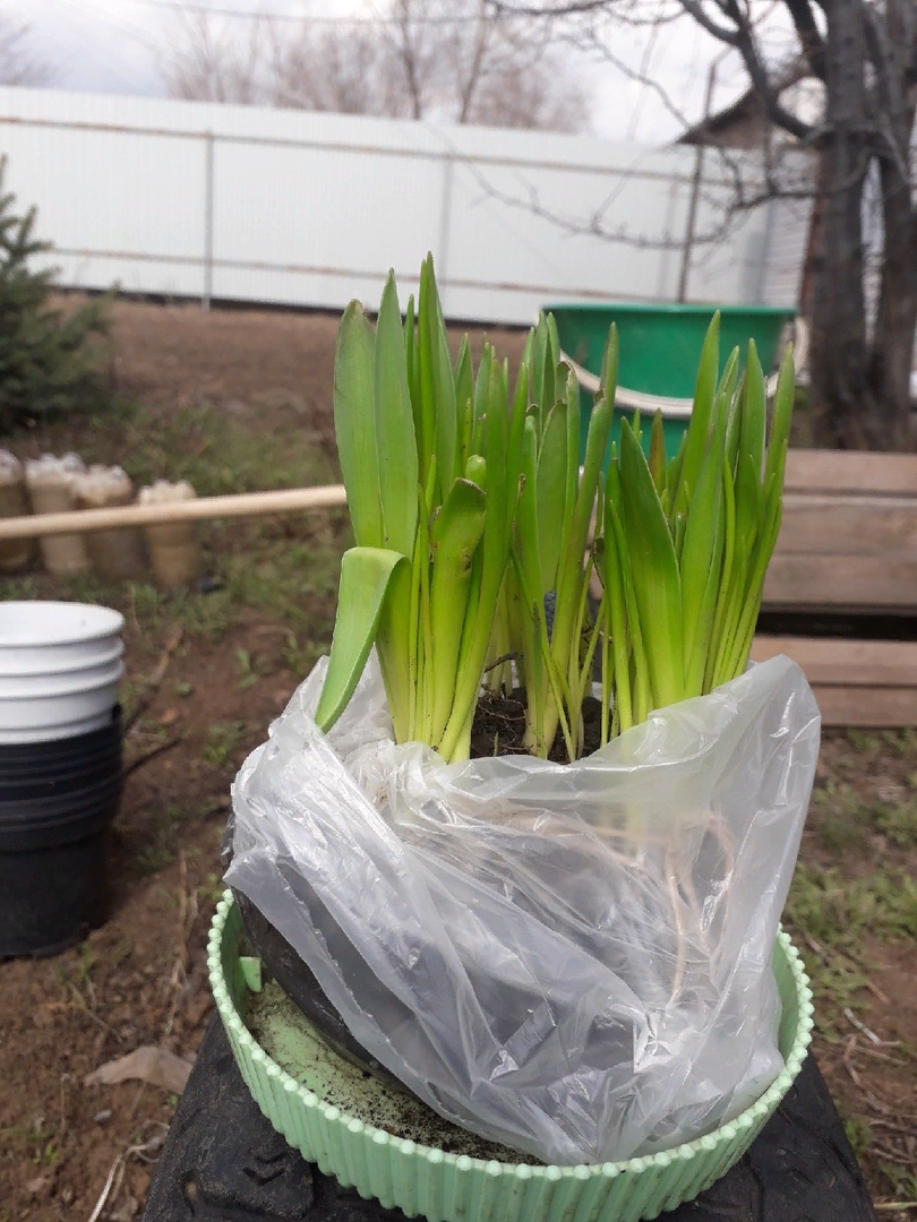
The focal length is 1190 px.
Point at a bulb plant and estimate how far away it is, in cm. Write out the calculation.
Pixel: (422, 515)
Edges: (422, 738), (429, 258)
Span in the image = √((429 − 422)² + (738 − 258)²) = 480 px
Actual span ≈ 20.2 cm
Distance from the camera = focal length × actual span / span in the image = 1190 × 20.2 / 480 = 50.1 cm
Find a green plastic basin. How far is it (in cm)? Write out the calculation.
Pixel: (661, 349)
Edges: (568, 355), (794, 317)
Span in the image = √((794 − 568)² + (355 − 317)²) = 229 px
Actual span ≈ 25.1 cm
Distance from the camera = focal length × actual span / span in the image = 1190 × 25.1 / 229 = 130.4 cm
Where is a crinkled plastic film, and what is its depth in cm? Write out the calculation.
Pixel: (545, 906)
Edges: (231, 868), (769, 941)
Span in the image = √((769 − 231)² + (941 − 868)²) = 543 px
Actual span ≈ 21.5 cm
Distance from the camera = focal length × actual span / span in the image = 1190 × 21.5 / 543 = 47.1 cm
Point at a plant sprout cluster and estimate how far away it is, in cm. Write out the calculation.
Pixel: (539, 532)
Edges: (349, 502), (766, 565)
Span in the image = √((766 − 349)² + (565 − 502)²) = 422 px
Actual span ≈ 18.4 cm
Distance from the camera = focal length × actual span / span in the image = 1190 × 18.4 / 422 = 51.9 cm
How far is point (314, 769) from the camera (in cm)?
47.8
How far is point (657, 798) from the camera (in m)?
0.476
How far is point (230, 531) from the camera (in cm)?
207.0
